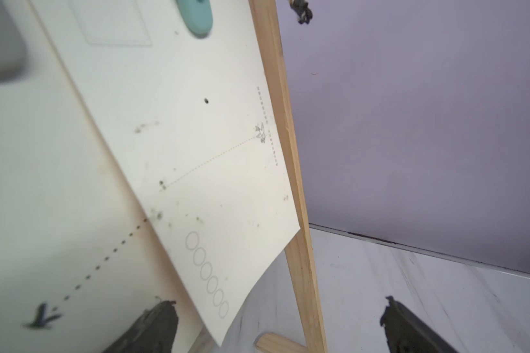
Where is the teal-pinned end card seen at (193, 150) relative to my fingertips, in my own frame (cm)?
left: 4.2, up: 5.8, forward: 3.7

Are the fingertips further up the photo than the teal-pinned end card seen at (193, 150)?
no

